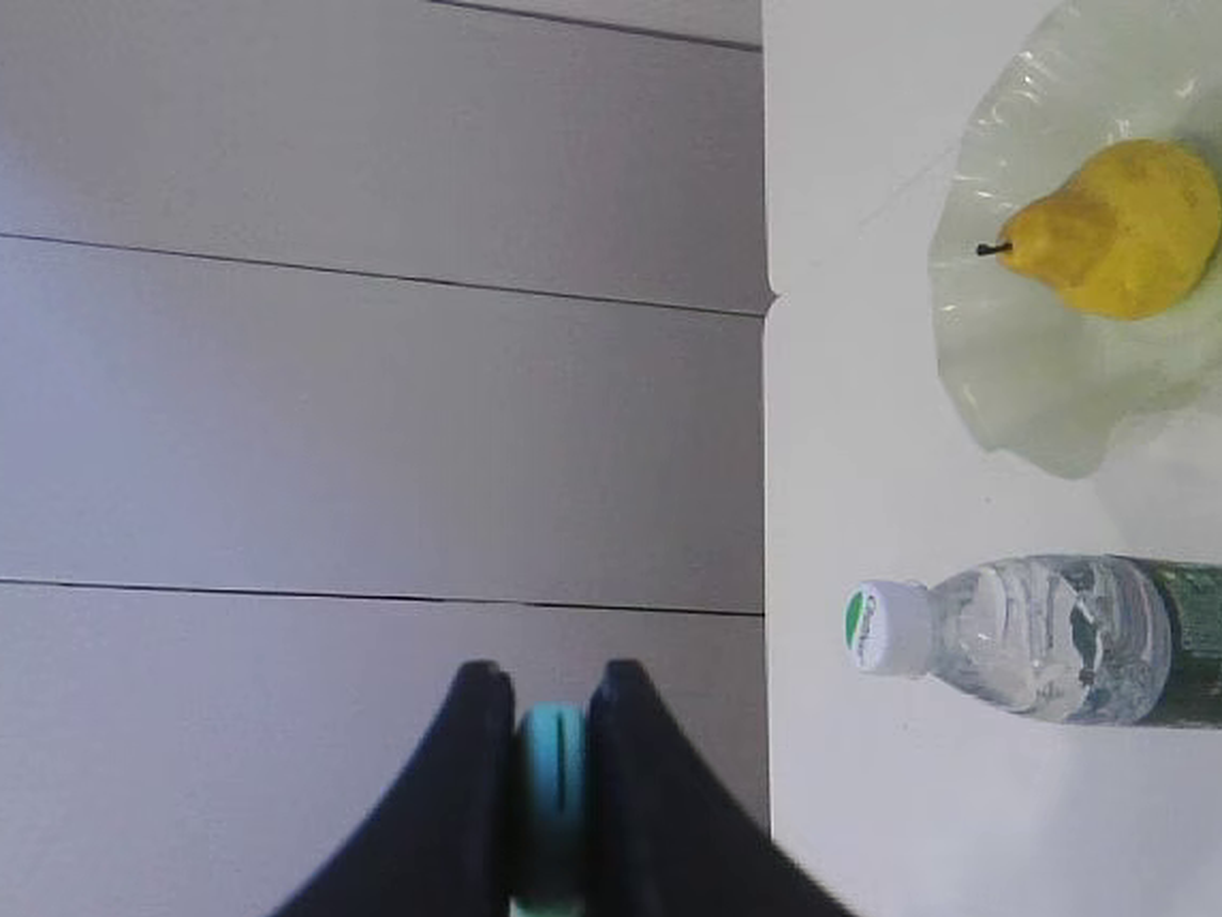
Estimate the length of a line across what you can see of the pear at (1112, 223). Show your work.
Real span ≈ 7.0 cm
Opposite edges: (1075, 174), (1173, 303)
Span in the image = sqrt((1173 - 1075)^2 + (303 - 174)^2) = 162 px
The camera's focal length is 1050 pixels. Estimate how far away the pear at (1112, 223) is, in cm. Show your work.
Depth = focal length * real span / span in the image = 1050 * 7.0 / 162 = 45.4 cm
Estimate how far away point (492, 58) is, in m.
1.525
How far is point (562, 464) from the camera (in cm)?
148.7
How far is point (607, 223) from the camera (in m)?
1.540
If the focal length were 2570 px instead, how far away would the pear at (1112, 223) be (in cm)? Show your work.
Depth = focal length * real span / span in the image = 2570 * 7.0 / 162 = 111.0 cm
